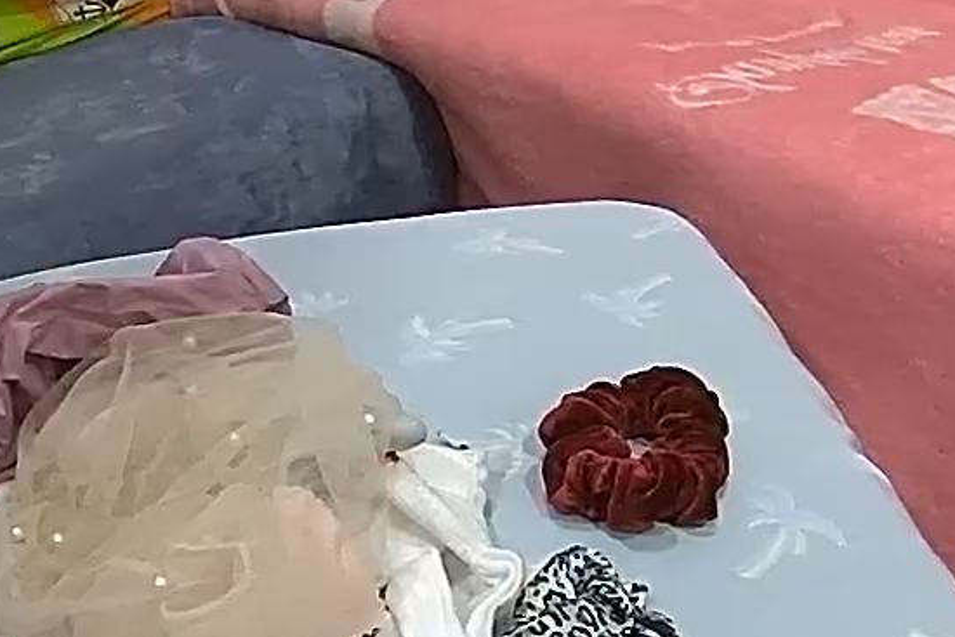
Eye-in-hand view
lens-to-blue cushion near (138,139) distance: 787 millimetres.
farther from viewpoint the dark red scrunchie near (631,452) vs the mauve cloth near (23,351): The dark red scrunchie.
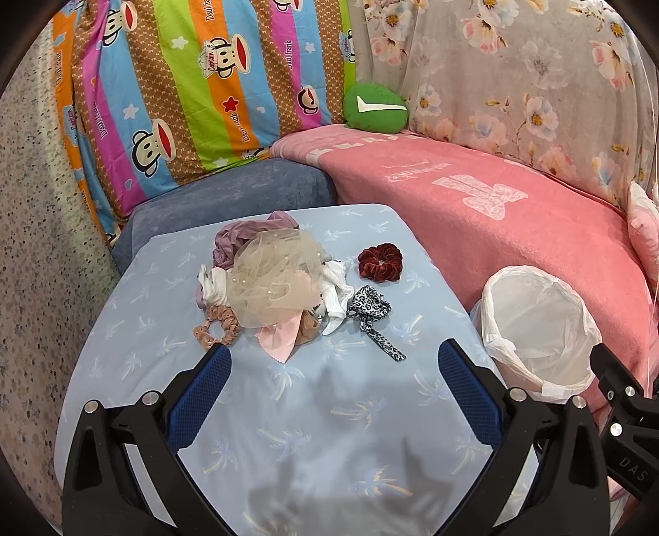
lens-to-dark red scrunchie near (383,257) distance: 427 millimetres.
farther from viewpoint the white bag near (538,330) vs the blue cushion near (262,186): The blue cushion.
